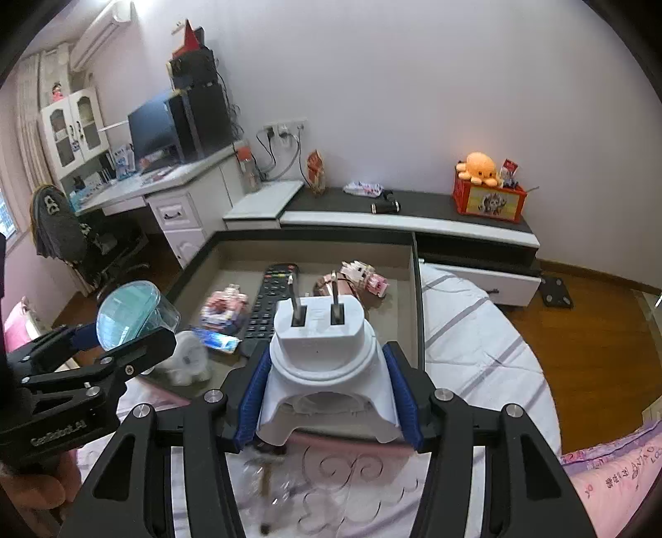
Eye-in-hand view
pixel column 273, row 157 / the low dark-topped cabinet at column 414, row 207 distance (metres) = 0.795
camera range to pixel column 232, row 164 (metres) = 1.158
the monitor at column 153, row 124 z distance from camera (metres) = 1.065
nearest pick (the low dark-topped cabinet at column 414, row 207, the orange plush octopus at column 480, row 168) = orange plush octopus
nearer to lens (the drawer at column 416, row 298 / pixel column 273, row 147) = drawer at column 416, row 298
the striped sheet at column 476, row 352 depth estimate (metres) = 0.223
pixel column 435, row 176 distance from the drawer at column 416, row 298 (metres) = 1.161
